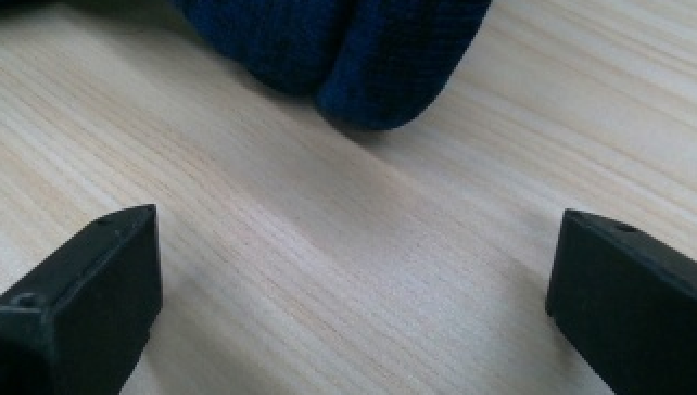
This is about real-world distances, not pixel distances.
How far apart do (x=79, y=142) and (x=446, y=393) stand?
10.6 centimetres

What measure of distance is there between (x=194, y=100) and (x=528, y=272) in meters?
0.094

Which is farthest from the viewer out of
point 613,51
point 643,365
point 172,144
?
point 613,51

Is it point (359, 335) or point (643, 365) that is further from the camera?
point (359, 335)

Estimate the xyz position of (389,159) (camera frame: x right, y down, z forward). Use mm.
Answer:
(10, -10, 121)

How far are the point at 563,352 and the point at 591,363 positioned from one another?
0.022m

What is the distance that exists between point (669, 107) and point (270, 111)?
4.29 inches

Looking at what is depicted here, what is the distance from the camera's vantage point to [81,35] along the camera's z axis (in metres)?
0.134

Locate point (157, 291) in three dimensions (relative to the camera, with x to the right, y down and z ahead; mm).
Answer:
(-38, 19, 92)

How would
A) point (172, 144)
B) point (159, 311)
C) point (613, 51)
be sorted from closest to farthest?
point (159, 311) → point (172, 144) → point (613, 51)

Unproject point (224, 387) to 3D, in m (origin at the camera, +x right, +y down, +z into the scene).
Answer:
(-0.025, 0.038, 0.093)

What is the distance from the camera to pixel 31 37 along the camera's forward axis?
132 mm

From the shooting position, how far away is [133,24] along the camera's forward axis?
0.451 feet

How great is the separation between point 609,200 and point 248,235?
88 mm

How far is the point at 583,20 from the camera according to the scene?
0.494ft

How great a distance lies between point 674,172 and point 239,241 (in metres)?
0.110

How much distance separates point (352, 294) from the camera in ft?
0.342

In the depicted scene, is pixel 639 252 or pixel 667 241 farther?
pixel 667 241

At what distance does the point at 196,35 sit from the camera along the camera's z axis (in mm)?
137

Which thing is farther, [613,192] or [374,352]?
[613,192]

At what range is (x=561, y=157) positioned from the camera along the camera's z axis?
125 millimetres

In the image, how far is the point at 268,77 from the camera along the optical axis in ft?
0.396

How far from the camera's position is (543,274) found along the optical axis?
11.0cm
